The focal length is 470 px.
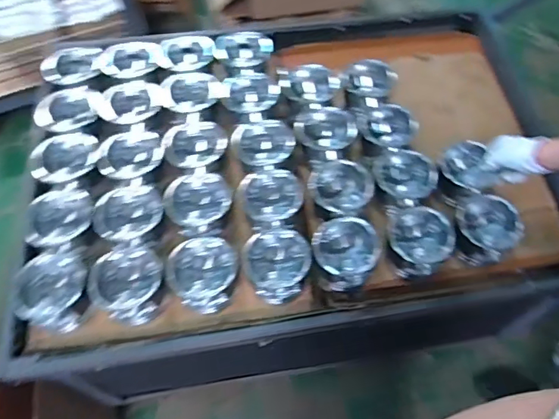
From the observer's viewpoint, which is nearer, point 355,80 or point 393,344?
point 355,80

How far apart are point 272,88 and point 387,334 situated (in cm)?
85.0

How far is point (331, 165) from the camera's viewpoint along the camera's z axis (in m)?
0.915

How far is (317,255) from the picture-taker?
2.654 ft

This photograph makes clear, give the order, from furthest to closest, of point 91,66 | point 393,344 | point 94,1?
point 94,1
point 393,344
point 91,66

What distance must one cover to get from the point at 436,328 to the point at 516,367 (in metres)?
0.249

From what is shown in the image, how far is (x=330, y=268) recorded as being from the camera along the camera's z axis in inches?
31.87

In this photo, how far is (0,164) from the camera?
6.147 ft

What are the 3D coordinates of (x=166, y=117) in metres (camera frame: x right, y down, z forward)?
(-0.239, -0.196, 1.016)

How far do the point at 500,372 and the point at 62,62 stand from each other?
1.421 m

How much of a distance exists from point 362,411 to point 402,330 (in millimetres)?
271

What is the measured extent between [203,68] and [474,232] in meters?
0.687

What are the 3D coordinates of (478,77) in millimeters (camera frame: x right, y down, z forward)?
(462, -308, 1053)

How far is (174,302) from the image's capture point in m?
0.865

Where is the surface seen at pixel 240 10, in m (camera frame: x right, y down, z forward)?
(-0.158, -0.823, 1.945)

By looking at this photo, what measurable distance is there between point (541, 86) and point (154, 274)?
2070mm

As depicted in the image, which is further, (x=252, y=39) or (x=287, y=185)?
(x=252, y=39)

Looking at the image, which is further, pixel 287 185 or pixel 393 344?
pixel 393 344

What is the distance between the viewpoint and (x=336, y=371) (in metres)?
1.450

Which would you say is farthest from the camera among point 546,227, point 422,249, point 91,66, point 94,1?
point 94,1

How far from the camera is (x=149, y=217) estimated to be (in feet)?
2.848

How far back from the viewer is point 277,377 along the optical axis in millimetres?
1449

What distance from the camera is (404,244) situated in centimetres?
87.1
